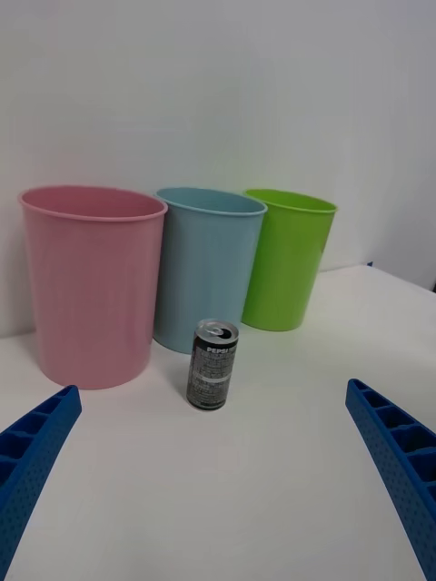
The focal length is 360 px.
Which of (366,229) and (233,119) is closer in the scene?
(233,119)

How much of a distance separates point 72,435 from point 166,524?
0.472 feet

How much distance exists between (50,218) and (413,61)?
0.847 metres

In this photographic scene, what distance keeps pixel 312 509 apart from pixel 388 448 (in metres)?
0.279

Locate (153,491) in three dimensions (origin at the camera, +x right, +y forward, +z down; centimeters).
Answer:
(-5.9, 33.2, 18.7)

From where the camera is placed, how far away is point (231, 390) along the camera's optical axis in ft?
1.577

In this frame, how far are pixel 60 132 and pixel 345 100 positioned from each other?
556 millimetres

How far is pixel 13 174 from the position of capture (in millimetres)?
439

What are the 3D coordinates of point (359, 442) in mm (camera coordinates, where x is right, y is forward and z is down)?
(169, 420, 178)

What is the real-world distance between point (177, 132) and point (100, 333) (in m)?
0.324

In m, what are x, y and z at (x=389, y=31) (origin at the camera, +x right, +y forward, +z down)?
(0.338, 0.693, -0.512)

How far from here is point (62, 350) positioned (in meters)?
0.423

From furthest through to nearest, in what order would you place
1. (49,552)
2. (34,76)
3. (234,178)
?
(234,178) → (34,76) → (49,552)

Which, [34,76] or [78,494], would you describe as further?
[34,76]

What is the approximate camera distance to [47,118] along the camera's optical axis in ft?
1.426

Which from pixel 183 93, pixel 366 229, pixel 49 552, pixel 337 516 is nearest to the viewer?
pixel 49 552

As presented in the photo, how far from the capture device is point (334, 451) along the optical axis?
402 mm

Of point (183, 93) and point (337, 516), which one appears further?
point (183, 93)

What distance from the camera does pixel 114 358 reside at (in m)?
0.439

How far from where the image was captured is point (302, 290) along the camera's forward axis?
61.6 centimetres

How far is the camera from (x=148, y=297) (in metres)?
0.447

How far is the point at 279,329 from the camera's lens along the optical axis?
638mm

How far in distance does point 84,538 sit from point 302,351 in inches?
16.03
